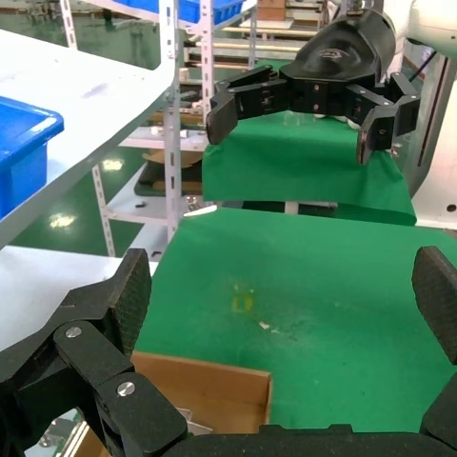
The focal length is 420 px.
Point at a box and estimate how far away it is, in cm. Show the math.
Pixel: (222, 390)
Opposite edges: (194, 421), (204, 362)
Size in the image = √((204 − 194)² + (421 − 362)²) = 60 px
Actual size ≈ 7.0 cm
Depth = focal length × actual size / size in the image = 420 × 7.0 / 60 = 49.0 cm
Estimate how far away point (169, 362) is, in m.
0.50
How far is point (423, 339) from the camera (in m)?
0.61
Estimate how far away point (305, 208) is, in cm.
159.3
